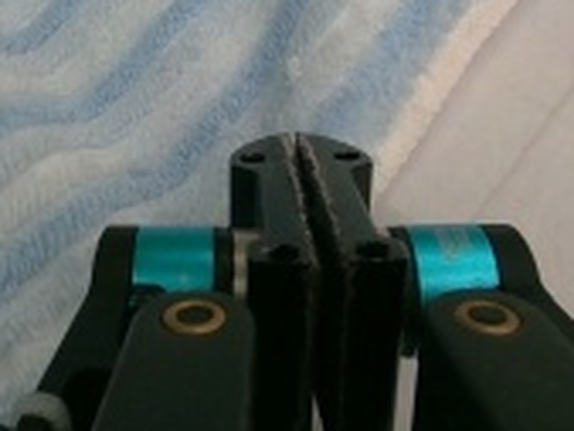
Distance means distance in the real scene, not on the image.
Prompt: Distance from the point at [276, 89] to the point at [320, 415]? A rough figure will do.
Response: 6 centimetres

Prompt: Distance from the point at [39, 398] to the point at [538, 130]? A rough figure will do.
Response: 9 centimetres

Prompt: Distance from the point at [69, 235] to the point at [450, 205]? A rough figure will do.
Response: 6 centimetres

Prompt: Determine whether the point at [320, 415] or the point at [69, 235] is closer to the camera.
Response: the point at [320, 415]

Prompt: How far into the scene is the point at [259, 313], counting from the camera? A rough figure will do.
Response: 8 centimetres

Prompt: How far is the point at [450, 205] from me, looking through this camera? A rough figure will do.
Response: 12 centimetres

